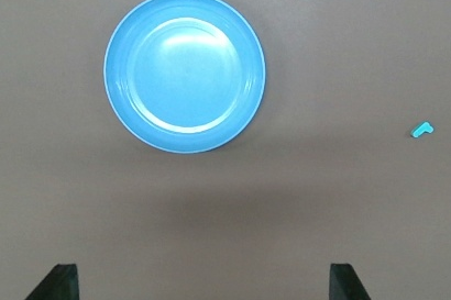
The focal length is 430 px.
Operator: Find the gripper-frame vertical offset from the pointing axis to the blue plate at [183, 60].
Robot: up by 94 millimetres
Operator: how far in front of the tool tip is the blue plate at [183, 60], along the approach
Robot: 384 millimetres
